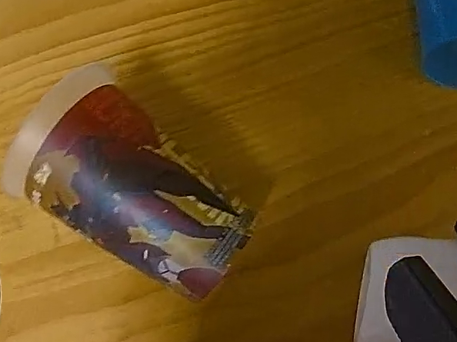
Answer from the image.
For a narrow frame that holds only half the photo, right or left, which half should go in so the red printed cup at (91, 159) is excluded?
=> right
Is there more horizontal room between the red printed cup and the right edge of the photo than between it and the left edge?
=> yes
